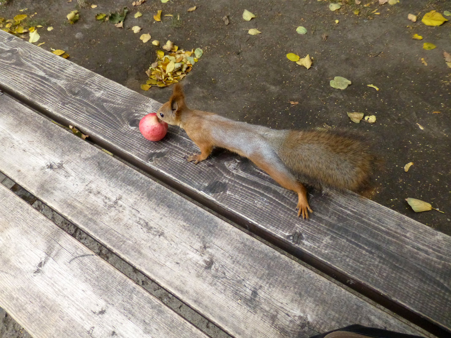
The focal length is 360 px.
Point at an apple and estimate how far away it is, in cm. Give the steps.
Position in the image: (153, 127)
Edges: (141, 118), (164, 136)
Apparent size = sqrt((164 - 141)^2 + (136 - 118)^2) = 29 px
Real size: about 5.0 cm
Depth = focal length * real size / apparent size = 360 * 5.0 / 29 = 62.1 cm
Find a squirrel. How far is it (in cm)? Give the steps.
Position in the image: (279, 150)
Edges: (156, 114), (371, 175)
Apparent size = sqrt((371 - 156)^2 + (175 - 114)^2) = 223 px
Real size: about 35.4 cm
Depth = focal length * real size / apparent size = 360 * 35.4 / 223 = 57.1 cm
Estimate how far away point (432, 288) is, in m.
0.481
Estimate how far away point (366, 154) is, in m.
0.533
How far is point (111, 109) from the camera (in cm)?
69.3
